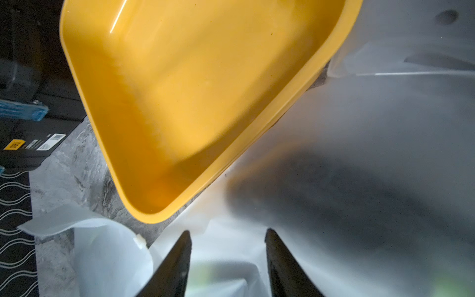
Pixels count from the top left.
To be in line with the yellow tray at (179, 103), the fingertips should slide 6.9 cm left.
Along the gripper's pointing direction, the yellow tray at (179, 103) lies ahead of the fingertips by 15.9 cm.
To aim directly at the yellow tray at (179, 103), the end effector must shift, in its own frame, up.
